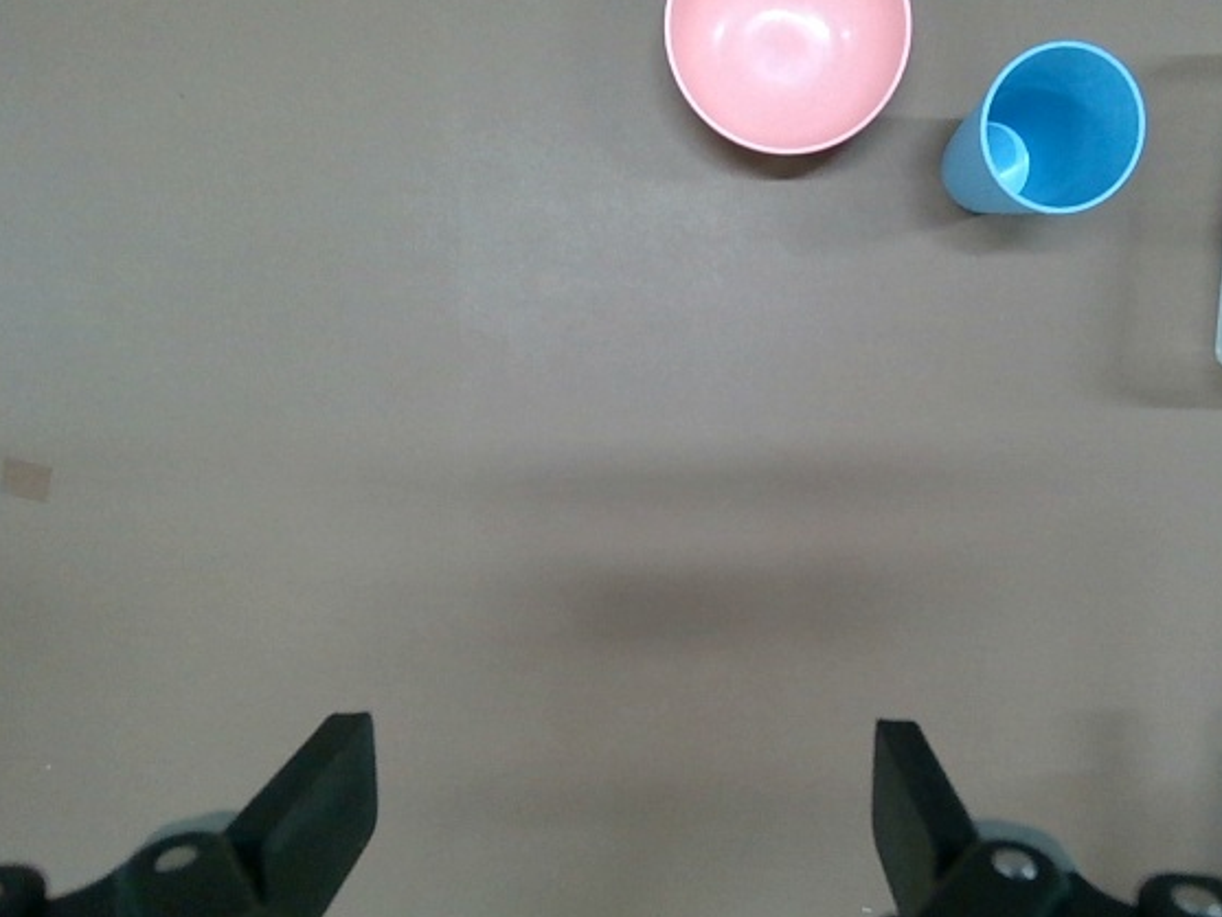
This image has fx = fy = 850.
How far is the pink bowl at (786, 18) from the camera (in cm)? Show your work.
True size ≈ 13.5 cm
Edge pixels: (665, 26), (911, 26)
Size in the image = 911 - 665 = 246 px
Distance from the camera = focal length · true size / size in the image = 850 · 13.5 / 246 = 46.6 cm
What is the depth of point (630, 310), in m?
0.53
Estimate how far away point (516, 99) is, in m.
0.51
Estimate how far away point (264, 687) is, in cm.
55.5
